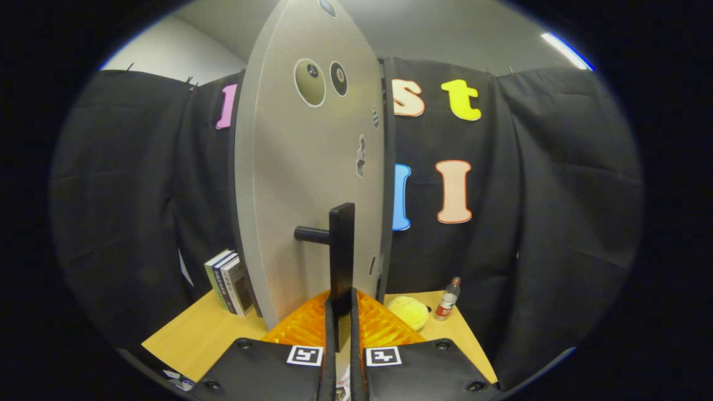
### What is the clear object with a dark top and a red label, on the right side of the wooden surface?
It is a bottle.

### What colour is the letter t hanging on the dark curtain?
The letter t is yellow.

### what depth is the spot @ (206, 337) at
Measure in millimetres. Reply in plain English.
The distance from the camera to the spot @ (206, 337) is 376 mm.

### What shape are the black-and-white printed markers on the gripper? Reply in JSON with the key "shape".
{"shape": "square"}

